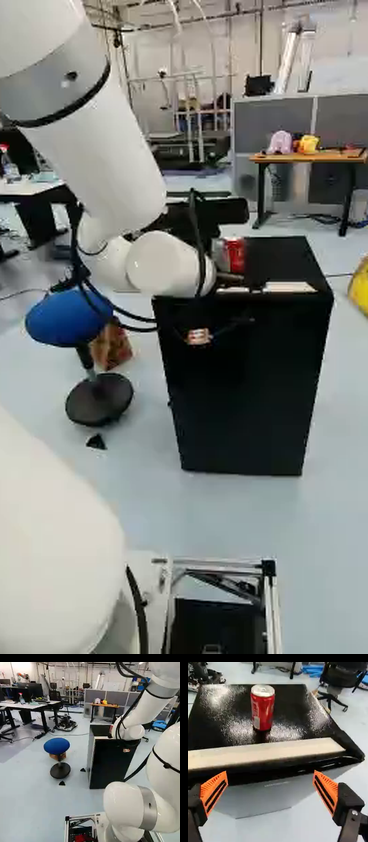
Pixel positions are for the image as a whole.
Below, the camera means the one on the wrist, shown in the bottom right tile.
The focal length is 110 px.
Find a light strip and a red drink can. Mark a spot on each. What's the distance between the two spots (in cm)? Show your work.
Light strip: pixel (256, 754), depth ≈ 27.5 cm
Red drink can: pixel (262, 709), depth ≈ 27.5 cm
Offset in the image plane ≈ 11.6 cm
Depth offset = 27.5 − 27.5 = 0.0 cm
Distance = √(offset in the image plane² + depth offset²) = √(11.6² + 0.0²) = 11.6 cm
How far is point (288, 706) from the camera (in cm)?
41.5
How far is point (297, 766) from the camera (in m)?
0.275
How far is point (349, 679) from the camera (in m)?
1.410
